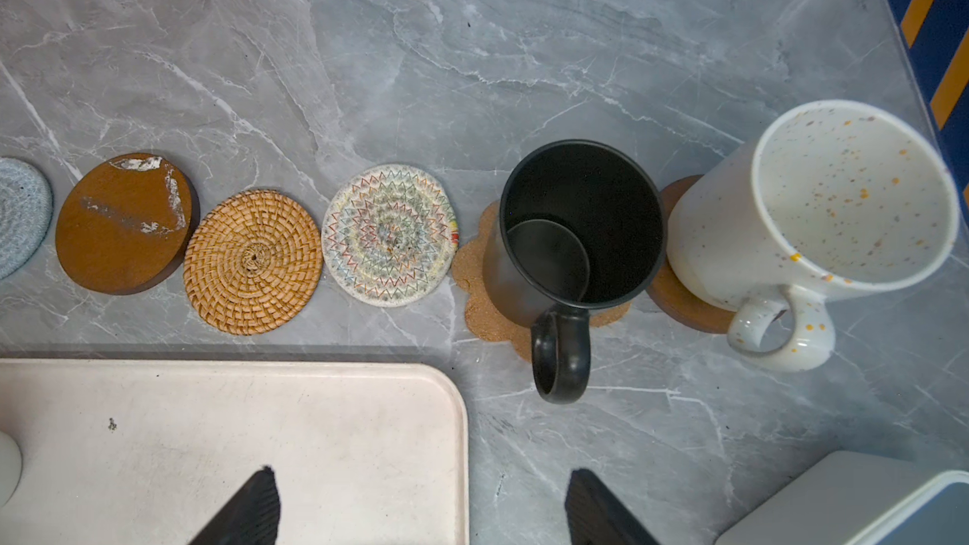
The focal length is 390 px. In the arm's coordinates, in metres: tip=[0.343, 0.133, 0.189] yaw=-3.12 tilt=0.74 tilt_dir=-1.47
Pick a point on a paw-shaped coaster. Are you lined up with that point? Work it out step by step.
Paw-shaped coaster: pixel (478, 287)
Going straight down, the gripper lands at: (444, 421)
Gap right in the picture ~ 0.027 m
Gap up in the picture ~ 0.085 m
Picture right, in the arm's axes = (cos(yaw), sin(yaw)) = (cos(-3.12), sin(-3.12)) = (-1.000, -0.022)
Picture up, in the arm's axes = (-sin(yaw), cos(yaw)) = (0.022, -1.000)
Move = gap right * picture right + gap up * picture up = 0.027 * (-1.000, -0.022) + 0.085 * (0.022, -1.000) = (-0.025, -0.086) m
Target = tip + move = (0.343, 0.133) + (-0.025, -0.086) = (0.318, 0.047) m
Distance to move = sqrt((-0.025)**2 + (-0.086)**2) = 0.090 m
Lined up (within 0.02 m)? 0.090 >= 0.02, so no
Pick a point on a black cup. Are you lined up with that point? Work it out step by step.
Black cup: pixel (577, 233)
Going straight down, the gripper lands at: (444, 421)
Gap right in the picture ~ 0.098 m
Gap up in the picture ~ 0.118 m
Picture right, in the arm's axes = (cos(yaw), sin(yaw)) = (cos(-3.12), sin(-3.12)) = (-1.000, -0.022)
Picture up, in the arm's axes = (-sin(yaw), cos(yaw)) = (0.022, -1.000)
Move = gap right * picture right + gap up * picture up = 0.098 * (-1.000, -0.022) + 0.118 * (0.022, -1.000) = (-0.095, -0.120) m
Target = tip + move = (0.343, 0.133) + (-0.095, -0.120) = (0.248, 0.013) m
Distance to move = sqrt((-0.095)**2 + (-0.120)**2) = 0.153 m
Lined up (within 0.02 m)? 0.153 >= 0.02, so no
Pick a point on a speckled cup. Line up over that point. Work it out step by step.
Speckled cup: pixel (819, 204)
Going straight down, the gripper lands at: (444, 421)
Gap right in the picture ~ 0.230 m
Gap up in the picture ~ 0.117 m
Picture right, in the arm's axes = (cos(yaw), sin(yaw)) = (cos(-3.12), sin(-3.12)) = (-1.000, -0.022)
Picture up, in the arm's axes = (-sin(yaw), cos(yaw)) = (0.022, -1.000)
Move = gap right * picture right + gap up * picture up = 0.230 * (-1.000, -0.022) + 0.117 * (0.022, -1.000) = (-0.227, -0.122) m
Target = tip + move = (0.343, 0.133) + (-0.227, -0.122) = (0.116, 0.011) m
Distance to move = sqrt((-0.227)**2 + (-0.122)**2) = 0.258 m
Lined up to begin with (within 0.02 m)? 0.258 >= 0.02, so no
